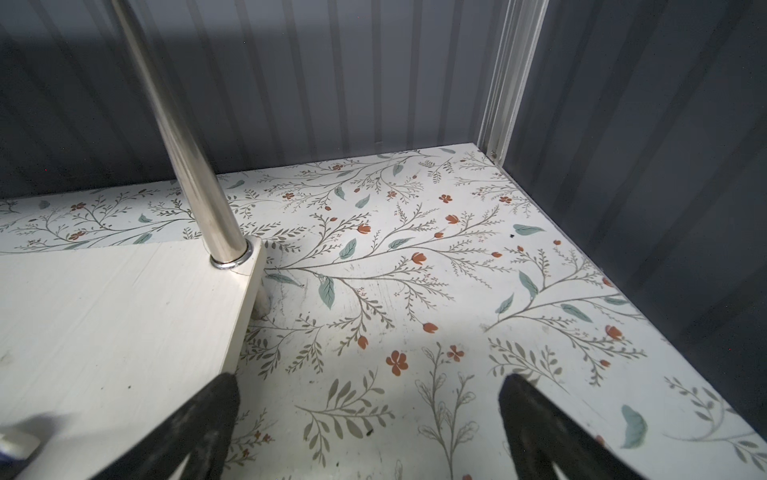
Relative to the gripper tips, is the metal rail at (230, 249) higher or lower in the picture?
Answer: higher
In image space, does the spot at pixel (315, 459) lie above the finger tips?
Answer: no
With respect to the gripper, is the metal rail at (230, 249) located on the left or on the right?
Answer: left
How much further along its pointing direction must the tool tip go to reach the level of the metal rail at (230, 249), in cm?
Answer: 10.5 centimetres
